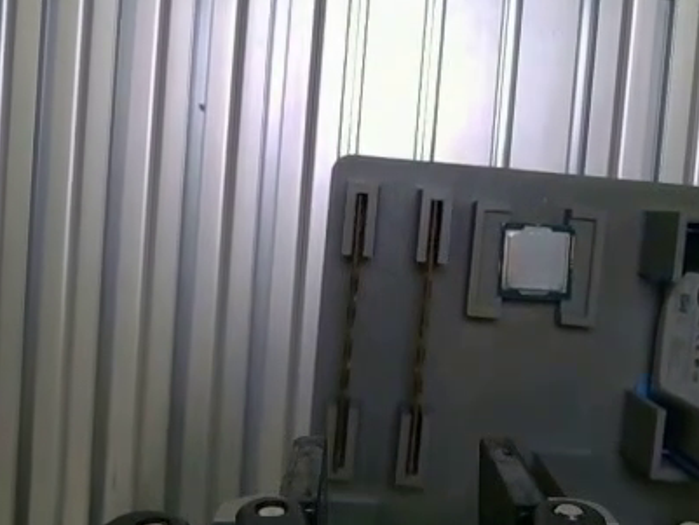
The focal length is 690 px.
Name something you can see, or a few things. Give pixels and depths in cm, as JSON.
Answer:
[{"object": "grey holder", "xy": [494, 396], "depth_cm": 35.3}]

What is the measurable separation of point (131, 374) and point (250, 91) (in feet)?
0.521

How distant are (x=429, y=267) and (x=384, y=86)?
95mm

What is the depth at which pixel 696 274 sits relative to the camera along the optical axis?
1.023ft

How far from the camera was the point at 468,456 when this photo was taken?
1.167ft

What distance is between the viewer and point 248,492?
0.364 meters

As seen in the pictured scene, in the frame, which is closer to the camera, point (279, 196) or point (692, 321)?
point (692, 321)

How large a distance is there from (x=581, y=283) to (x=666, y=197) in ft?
0.205

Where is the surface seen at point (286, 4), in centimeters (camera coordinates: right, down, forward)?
(-3.2, -13.2, 34.9)

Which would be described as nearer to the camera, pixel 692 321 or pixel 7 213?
pixel 692 321

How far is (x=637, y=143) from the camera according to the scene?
350 millimetres

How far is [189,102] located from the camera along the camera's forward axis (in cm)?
35.3

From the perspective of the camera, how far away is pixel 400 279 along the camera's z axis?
34.9cm

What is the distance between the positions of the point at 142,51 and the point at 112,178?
0.067 meters

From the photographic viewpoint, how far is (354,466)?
357 millimetres

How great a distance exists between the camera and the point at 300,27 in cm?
34.9

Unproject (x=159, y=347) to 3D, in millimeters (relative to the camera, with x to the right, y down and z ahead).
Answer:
(-99, 44, 359)
